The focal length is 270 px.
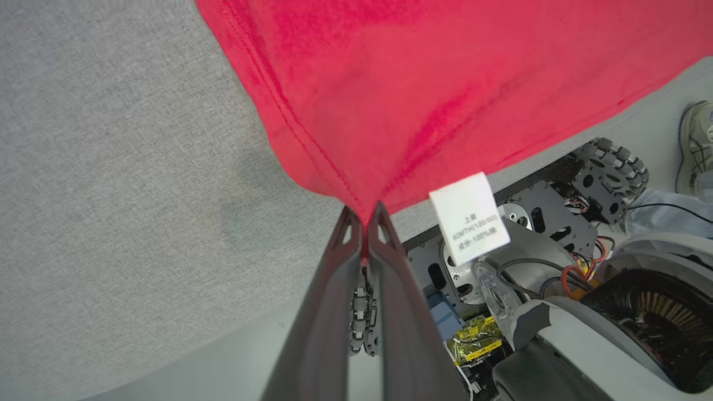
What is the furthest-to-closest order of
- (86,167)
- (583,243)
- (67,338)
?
(583,243) → (67,338) → (86,167)

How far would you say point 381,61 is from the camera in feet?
0.587

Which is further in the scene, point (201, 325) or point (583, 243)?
point (583, 243)

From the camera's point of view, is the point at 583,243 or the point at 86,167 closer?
the point at 86,167

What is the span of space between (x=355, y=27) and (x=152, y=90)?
0.128 metres

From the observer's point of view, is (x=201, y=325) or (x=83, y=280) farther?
(x=201, y=325)

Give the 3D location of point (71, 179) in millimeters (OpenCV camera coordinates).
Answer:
(-175, -8, 160)

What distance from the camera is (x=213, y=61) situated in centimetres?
15.8

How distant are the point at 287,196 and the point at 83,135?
0.125 meters

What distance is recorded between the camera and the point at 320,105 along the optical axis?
0.578ft

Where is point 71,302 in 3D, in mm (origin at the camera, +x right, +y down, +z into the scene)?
(-204, 79, 183)

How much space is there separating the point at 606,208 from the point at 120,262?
24.10 inches

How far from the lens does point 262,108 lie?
0.557 feet

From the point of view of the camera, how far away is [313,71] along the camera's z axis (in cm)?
17.4

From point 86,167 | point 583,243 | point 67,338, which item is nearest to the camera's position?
point 86,167

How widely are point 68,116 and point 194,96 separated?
73 millimetres

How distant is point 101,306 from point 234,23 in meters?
0.217

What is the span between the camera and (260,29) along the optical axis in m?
0.161

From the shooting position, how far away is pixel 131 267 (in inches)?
7.29

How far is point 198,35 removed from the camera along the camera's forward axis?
15.3 cm

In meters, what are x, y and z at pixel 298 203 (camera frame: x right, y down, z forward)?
(-0.041, 0.008, 0.198)

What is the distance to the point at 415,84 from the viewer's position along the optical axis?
181mm

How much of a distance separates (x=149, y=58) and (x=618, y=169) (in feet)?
1.860
